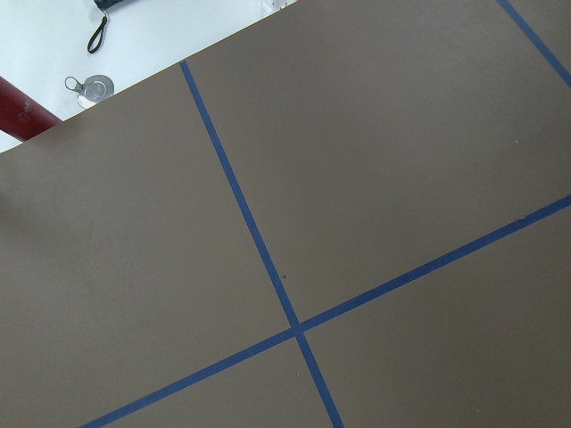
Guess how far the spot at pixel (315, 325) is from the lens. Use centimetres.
About 45.2 centimetres
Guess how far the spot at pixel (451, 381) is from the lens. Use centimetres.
About 41.3 centimetres
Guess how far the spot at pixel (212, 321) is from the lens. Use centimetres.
About 47.4 centimetres
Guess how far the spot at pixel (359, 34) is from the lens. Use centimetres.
About 54.4 centimetres
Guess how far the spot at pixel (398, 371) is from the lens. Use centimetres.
About 42.4 centimetres
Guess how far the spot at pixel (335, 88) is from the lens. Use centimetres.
About 52.8 centimetres
